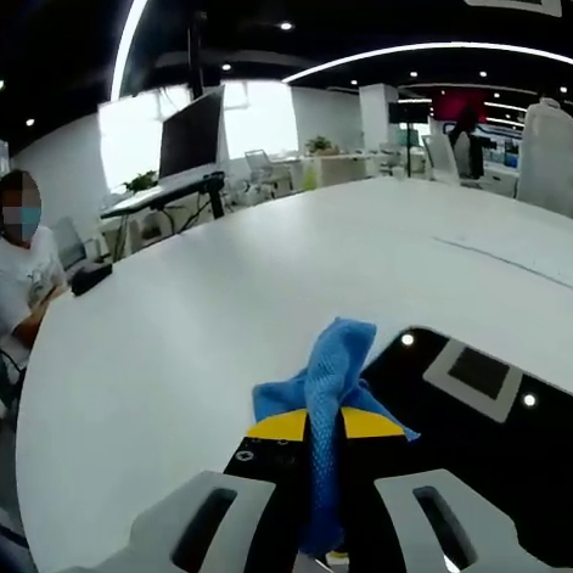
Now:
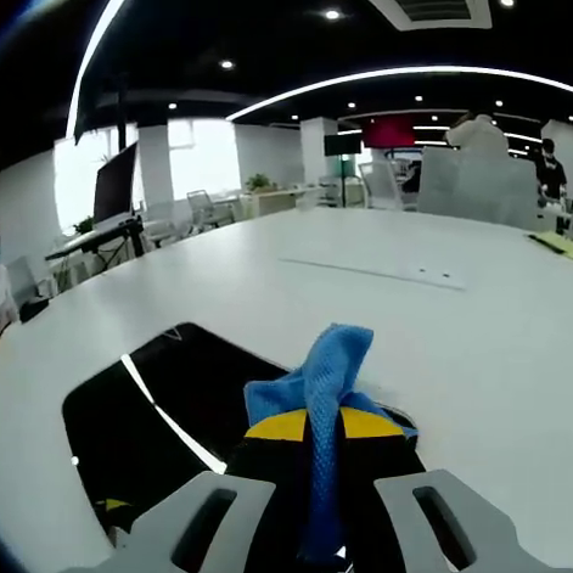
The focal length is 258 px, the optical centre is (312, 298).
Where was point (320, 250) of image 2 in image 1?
[472, 234]
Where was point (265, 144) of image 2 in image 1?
[324, 107]
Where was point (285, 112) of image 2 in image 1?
[343, 77]
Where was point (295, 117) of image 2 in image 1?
[354, 82]
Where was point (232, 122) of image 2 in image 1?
[289, 84]
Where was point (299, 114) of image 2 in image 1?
[359, 80]
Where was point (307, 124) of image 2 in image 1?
[366, 90]
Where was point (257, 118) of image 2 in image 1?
[315, 81]
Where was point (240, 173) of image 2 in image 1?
[297, 135]
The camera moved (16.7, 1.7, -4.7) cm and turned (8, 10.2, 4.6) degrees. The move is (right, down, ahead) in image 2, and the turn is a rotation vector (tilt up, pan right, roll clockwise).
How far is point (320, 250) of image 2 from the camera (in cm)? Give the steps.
Same point in image 1: (472, 234)
Lens distortion: too large to triangulate
Estimated depth ≈ 44.1 cm
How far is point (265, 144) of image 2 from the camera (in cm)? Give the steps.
Same point in image 1: (324, 107)
Lens distortion: too large to triangulate
Estimated depth ≈ 531.6 cm
